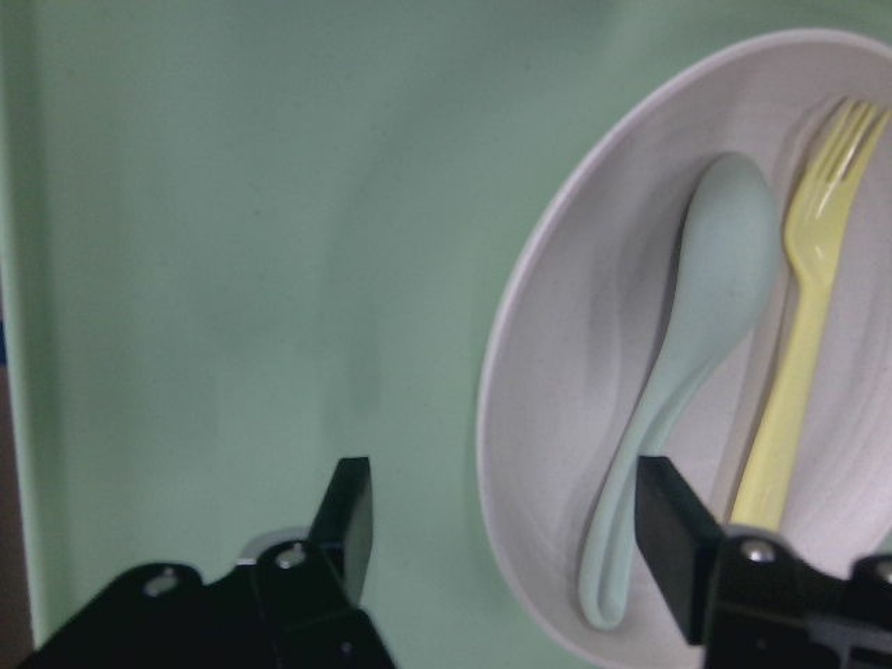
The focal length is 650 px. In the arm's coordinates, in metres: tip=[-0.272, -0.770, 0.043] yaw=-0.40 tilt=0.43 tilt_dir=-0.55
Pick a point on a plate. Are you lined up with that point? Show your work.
Plate: at (574, 340)
Where the gripper would land: (456, 442)
Error right in the image ~ 0.035 m
Error up in the image ~ 0.027 m
Image right, in the arm's axes = (cos(yaw), sin(yaw)) = (cos(-0.40), sin(-0.40)) = (0.921, -0.389)
Image up, in the arm's axes = (-sin(yaw), cos(yaw)) = (0.389, 0.921)
Move = error right * image right + error up * image up = 0.035 * (0.921, -0.389) + 0.027 * (0.389, 0.921) = (0.043, 0.011) m
Goal = tip + move = (-0.272, -0.770) + (0.043, 0.011) = (-0.229, -0.759) m
Distance to move = sqrt(0.043**2 + 0.011**2) = 0.044 m
Lined up (within 0.02 m)? 0.044 >= 0.02, so no
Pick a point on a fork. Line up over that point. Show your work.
Fork: at (834, 170)
Where the gripper would land: (456, 442)
Error right in the image ~ 0.126 m
Error up in the image ~ 0.073 m
Image right, in the arm's axes = (cos(yaw), sin(yaw)) = (cos(-0.40), sin(-0.40)) = (0.921, -0.389)
Image up, in the arm's axes = (-sin(yaw), cos(yaw)) = (0.389, 0.921)
Move = error right * image right + error up * image up = 0.126 * (0.921, -0.389) + 0.073 * (0.389, 0.921) = (0.144, 0.018) m
Goal = tip + move = (-0.272, -0.770) + (0.144, 0.018) = (-0.128, -0.752) m
Distance to move = sqrt(0.144**2 + 0.018**2) = 0.145 m
Already lined up (within 0.02 m)? 0.145 >= 0.02, so no
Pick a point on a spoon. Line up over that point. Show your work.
Spoon: at (729, 261)
Where the gripper would land: (456, 442)
Error right in the image ~ 0.081 m
Error up in the image ~ 0.048 m
Image right, in the arm's axes = (cos(yaw), sin(yaw)) = (cos(-0.40), sin(-0.40)) = (0.921, -0.389)
Image up, in the arm's axes = (-sin(yaw), cos(yaw)) = (0.389, 0.921)
Move = error right * image right + error up * image up = 0.081 * (0.921, -0.389) + 0.048 * (0.389, 0.921) = (0.093, 0.013) m
Goal = tip + move = (-0.272, -0.770) + (0.093, 0.013) = (-0.179, -0.757) m
Distance to move = sqrt(0.093**2 + 0.013**2) = 0.094 m
Already lined up (within 0.02 m)? 0.094 >= 0.02, so no
